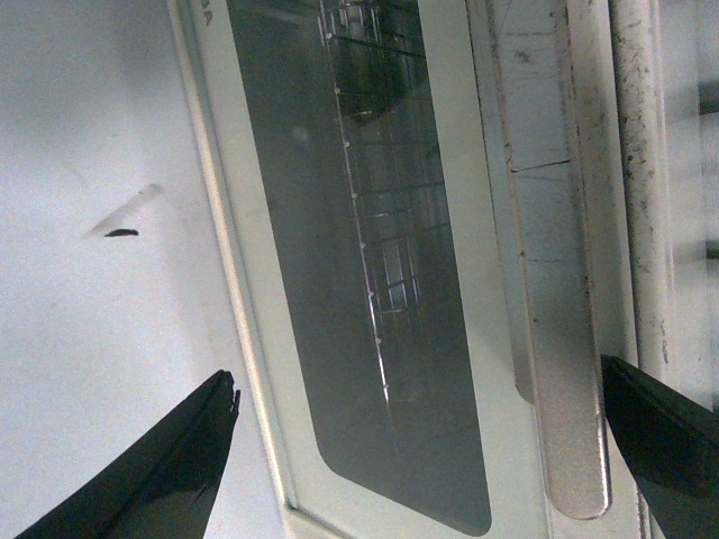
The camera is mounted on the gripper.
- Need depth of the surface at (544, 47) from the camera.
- 8.1 cm
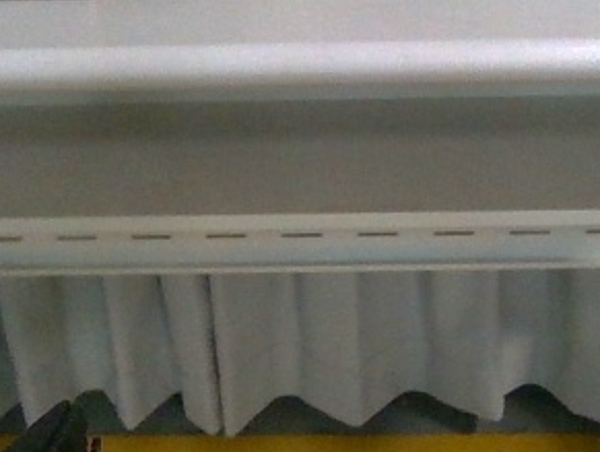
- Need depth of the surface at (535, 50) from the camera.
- 47.7 cm
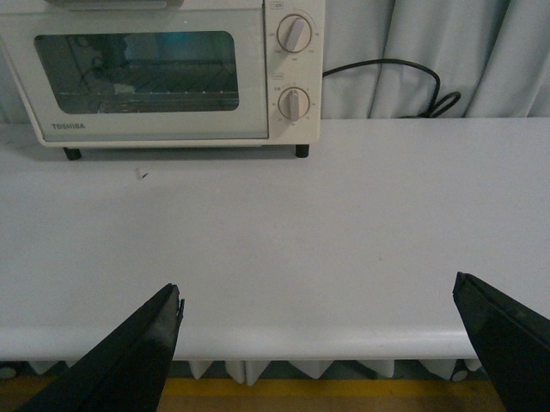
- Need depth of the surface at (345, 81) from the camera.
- 58.4 cm
